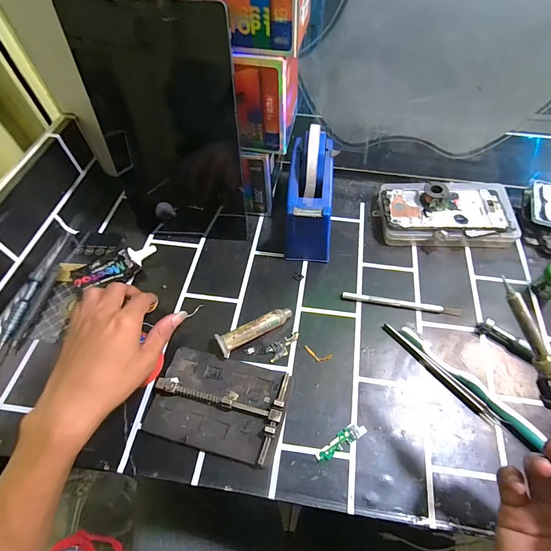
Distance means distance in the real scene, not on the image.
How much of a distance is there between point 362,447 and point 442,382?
0.110m

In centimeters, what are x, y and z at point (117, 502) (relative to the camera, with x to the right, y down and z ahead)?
(-31.3, 45.5, 63.4)

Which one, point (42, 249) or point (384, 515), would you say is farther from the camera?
point (42, 249)

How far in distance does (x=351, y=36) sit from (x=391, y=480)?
1.528 ft

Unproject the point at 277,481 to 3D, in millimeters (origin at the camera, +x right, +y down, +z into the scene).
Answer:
(3, 189, 284)

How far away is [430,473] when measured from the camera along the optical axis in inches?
10.97

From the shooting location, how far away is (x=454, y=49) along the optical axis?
0.368 m

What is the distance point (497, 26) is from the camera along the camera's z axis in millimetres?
344

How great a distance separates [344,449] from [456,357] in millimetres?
161

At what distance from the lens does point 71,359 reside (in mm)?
274

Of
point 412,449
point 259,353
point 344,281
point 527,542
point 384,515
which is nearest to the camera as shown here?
point 527,542

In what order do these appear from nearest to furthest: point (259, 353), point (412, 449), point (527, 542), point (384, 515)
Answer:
point (527, 542) → point (384, 515) → point (412, 449) → point (259, 353)

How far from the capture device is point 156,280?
1.345 ft

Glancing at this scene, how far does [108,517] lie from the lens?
0.617 metres

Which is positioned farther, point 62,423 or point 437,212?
point 437,212

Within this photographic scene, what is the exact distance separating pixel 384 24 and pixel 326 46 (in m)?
0.065

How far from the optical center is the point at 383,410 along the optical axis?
0.310 meters

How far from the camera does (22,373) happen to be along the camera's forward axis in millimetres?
351

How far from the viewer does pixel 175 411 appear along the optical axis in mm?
315

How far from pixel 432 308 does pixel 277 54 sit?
12.12 inches

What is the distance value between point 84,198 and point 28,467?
0.357m

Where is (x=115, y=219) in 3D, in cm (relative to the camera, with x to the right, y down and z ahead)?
(-22.4, -7.6, 47.9)

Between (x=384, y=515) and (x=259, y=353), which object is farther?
(x=259, y=353)
